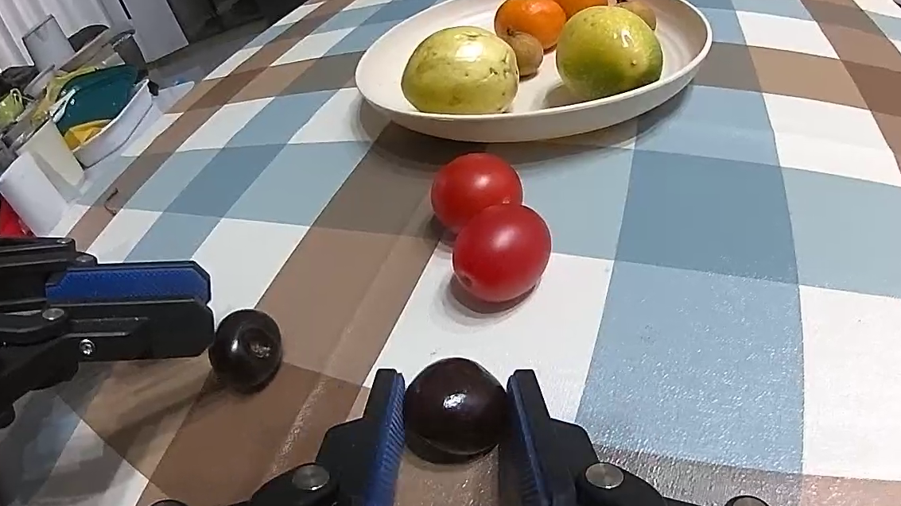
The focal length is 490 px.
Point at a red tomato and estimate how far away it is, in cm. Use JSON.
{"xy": [502, 245], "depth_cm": 14.2}
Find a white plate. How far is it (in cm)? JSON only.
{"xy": [538, 123], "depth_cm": 18.5}
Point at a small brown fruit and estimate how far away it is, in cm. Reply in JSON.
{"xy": [530, 52], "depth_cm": 23.5}
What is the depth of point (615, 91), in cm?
18.6
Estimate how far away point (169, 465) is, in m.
0.14
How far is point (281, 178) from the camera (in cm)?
25.1
